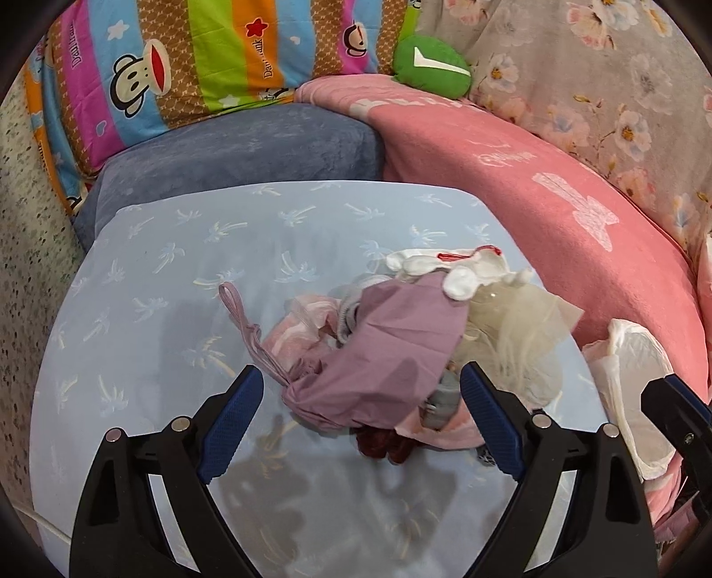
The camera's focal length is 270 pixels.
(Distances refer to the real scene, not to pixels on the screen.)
Straight-line distance, the spot at (x=192, y=343) to the spot at (x=449, y=303): 8.5in.
Straight-line distance, the spot at (x=356, y=195) to the spot at (x=460, y=214): 6.2in.
Straight-line distance, the spot at (x=483, y=267) to the spot at (x=349, y=226): 6.9in.
Of the pair the spot at (x=449, y=303) and the spot at (x=349, y=226), the one farther out is the spot at (x=349, y=226).
